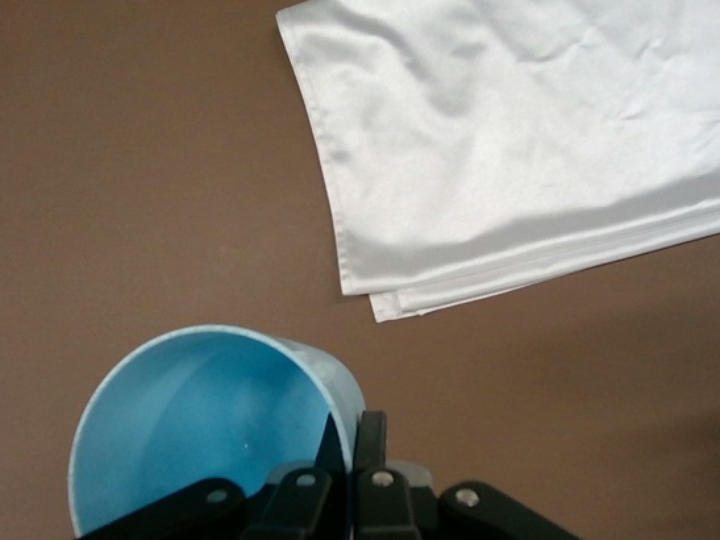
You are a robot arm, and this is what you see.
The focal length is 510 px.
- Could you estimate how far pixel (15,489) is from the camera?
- About 631 mm.
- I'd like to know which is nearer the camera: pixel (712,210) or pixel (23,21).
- Pixel (712,210), it seems.
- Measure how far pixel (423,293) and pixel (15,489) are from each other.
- They're about 542 mm apart.
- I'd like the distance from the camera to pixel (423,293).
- 518 mm, roughly.
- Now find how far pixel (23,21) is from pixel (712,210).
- approx 797 mm
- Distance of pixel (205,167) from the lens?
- 580 mm or so.
